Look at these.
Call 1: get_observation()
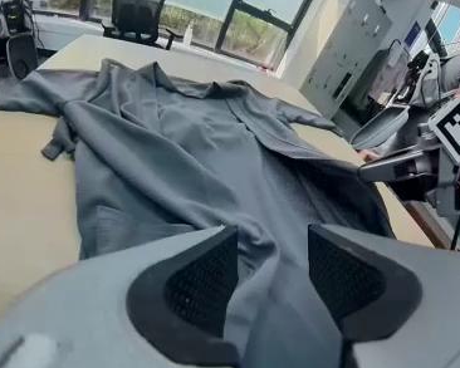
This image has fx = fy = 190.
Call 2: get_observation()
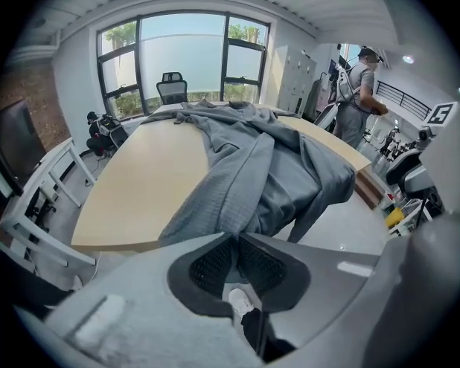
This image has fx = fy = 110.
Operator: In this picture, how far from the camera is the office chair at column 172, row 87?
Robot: 131.1 centimetres.
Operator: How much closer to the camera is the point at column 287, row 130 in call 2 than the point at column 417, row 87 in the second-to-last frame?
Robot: 42.4 centimetres.
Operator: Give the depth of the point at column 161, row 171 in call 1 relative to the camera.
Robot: 27.6 centimetres.
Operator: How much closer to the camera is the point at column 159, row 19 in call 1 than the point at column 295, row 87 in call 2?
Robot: 29.3 centimetres.
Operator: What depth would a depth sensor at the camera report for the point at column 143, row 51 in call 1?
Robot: 54.8 centimetres.
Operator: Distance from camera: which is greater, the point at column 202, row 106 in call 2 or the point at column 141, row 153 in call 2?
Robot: The point at column 202, row 106 in call 2.
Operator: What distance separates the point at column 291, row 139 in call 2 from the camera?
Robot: 24.9 centimetres.
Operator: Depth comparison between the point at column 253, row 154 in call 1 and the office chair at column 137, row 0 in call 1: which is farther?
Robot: The office chair at column 137, row 0 in call 1.
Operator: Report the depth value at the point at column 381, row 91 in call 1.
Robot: 228.5 centimetres.
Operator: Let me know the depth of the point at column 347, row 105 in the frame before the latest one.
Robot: 257.3 centimetres.
